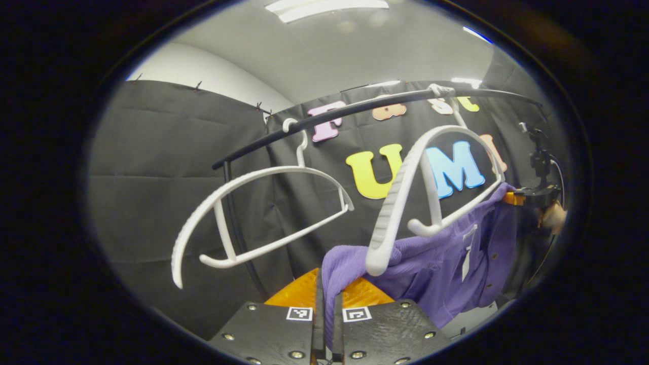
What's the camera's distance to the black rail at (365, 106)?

20.4 cm

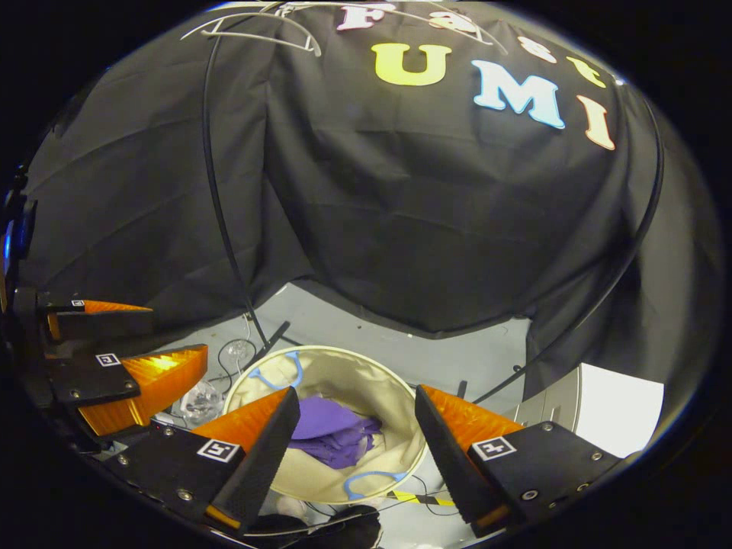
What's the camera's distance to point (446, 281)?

97.0 cm

